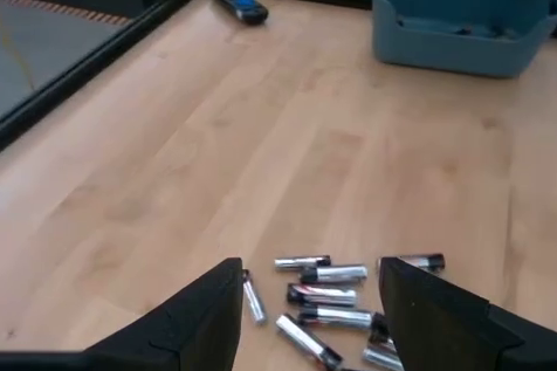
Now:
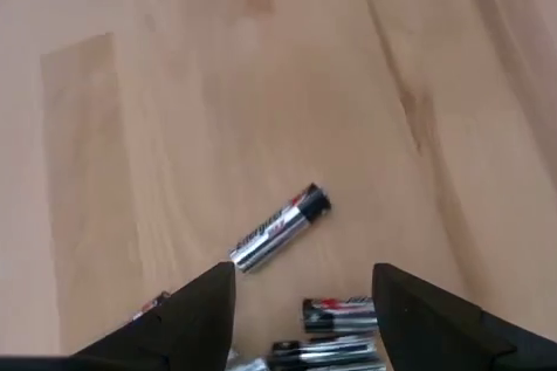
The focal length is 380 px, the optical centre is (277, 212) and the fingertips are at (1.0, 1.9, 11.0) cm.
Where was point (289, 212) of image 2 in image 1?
[422, 261]
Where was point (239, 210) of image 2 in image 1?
[391, 243]
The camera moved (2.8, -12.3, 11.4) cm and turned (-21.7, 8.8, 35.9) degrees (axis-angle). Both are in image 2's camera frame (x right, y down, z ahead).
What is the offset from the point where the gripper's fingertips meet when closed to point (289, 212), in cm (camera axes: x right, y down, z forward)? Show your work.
In image 1: (422, 261)
Lens distortion: small
With the camera's turn undone = (422, 261) rotated by (21.7, -8.8, -35.9) degrees = (325, 45)
Disparity in y = 45 − 212 = -167 px
Pixels from centre = 45 − 212 = -167 px
Depth = (focal length × move down − pixels from centre × move ahead) ÷ disparity = (380 × (-12.3) − (-167) × 11.4) ÷ (-167) = (-4674 − (-1903.8)) ÷ (-167) = -2770.2 ÷ (-167) = 16.6 cm
Right of the camera = (x − centre x) × depth ÷ focal length = (289 − 277) × 16.6 ÷ 380 = 0.5 cm
Down from the camera = (y − centre y) × depth ÷ focal length = (212 − 212) × 16.6 ÷ 380 = 0.0 cm
Offset = (right, down, depth) − fingertips = (0.5, 0.0, 16.6) − (1.0, 1.9, 11.0) = (-0.5, -1.9, 5.6) cm
Would the fingertips close on that exact spot? no
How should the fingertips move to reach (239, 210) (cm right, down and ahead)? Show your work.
In image 1: (391, 243)
Lens distortion: small
With the camera's turn undone = (391, 243) rotated by (21.7, -8.8, -35.9) degrees = (290, 47)
Disparity in y = 47 − 210 = -163 px
Pixels from centre = 47 − 212 = -165 px
Depth = (focal length × move down − pixels from centre × move ahead) ÷ disparity = (380 × (-12.3) − (-165) × 11.4) ÷ (-163) = (-4674 − (-1881)) ÷ (-163) = -2793 ÷ (-163) = 17.1 cm
Right of the camera = (x − centre x) × depth ÷ focal length = (239 − 277) × 17.1 ÷ 380 = -1.7 cm
Down from the camera = (y − centre y) × depth ÷ focal length = (210 − 212) × 17.1 ÷ 380 = -0.1 cm
Offset = (right, down, depth) − fingertips = (-1.7, -0.1, 17.1) − (1.0, 1.9, 11.0) = (-2.7, -2.0, 6.1) cm
Would the fingertips close on that exact spot? no
